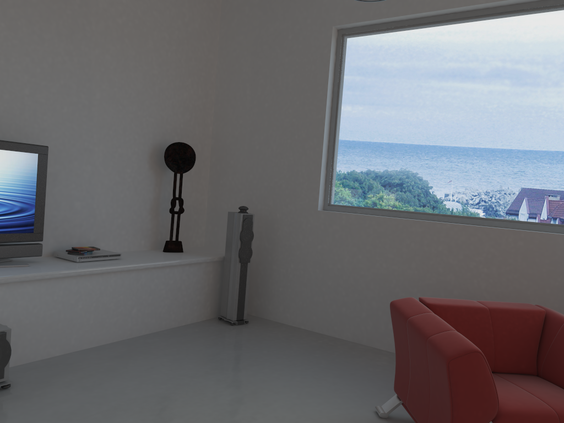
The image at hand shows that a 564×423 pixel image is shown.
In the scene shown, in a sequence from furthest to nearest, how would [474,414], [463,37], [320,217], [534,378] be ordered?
[320,217]
[463,37]
[534,378]
[474,414]

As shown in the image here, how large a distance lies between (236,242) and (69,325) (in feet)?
5.60

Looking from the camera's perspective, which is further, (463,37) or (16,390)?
(463,37)

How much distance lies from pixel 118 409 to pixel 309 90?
3.37 meters

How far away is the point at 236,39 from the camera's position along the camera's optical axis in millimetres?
5461

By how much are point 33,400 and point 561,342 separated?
3145 millimetres

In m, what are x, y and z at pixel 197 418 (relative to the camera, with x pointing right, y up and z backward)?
(-0.49, -1.20, -2.84)

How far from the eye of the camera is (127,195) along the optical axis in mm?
4769

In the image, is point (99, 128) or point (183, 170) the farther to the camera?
point (183, 170)

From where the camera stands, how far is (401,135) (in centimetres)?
448

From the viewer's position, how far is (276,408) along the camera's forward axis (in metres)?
3.06

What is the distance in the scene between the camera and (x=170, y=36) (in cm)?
503

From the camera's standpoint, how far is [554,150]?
377cm

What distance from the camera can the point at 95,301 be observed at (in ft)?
12.7

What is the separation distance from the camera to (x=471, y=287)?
399 cm

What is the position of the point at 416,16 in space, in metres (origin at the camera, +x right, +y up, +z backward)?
(1.20, 1.73, -4.35)

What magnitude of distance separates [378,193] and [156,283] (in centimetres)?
220

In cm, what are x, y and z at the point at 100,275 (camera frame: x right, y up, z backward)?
(-145, -51, -390)

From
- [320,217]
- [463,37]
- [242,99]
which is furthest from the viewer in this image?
[242,99]

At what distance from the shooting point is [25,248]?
3747 millimetres

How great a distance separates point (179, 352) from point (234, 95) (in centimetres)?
289

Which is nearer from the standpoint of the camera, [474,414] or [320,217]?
[474,414]

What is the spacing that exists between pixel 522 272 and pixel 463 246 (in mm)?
483
